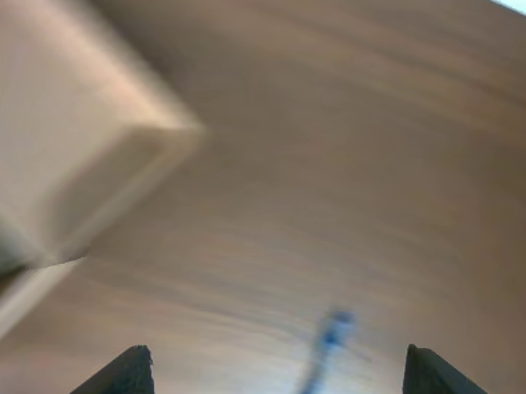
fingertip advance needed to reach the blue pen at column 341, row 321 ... 0.282 meters
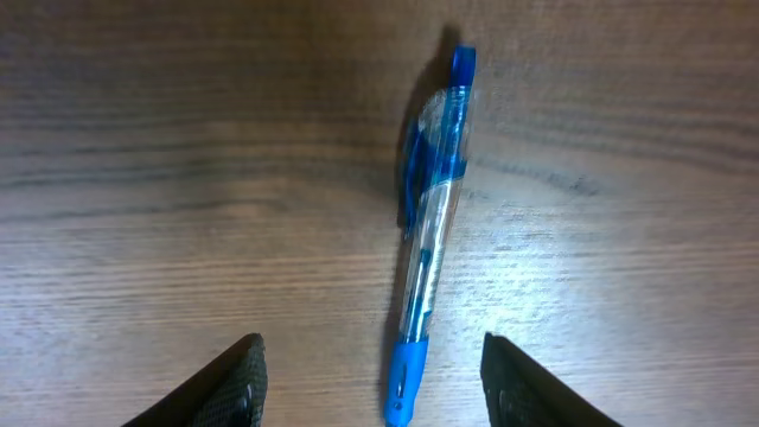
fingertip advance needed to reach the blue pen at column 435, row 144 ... 0.031 meters
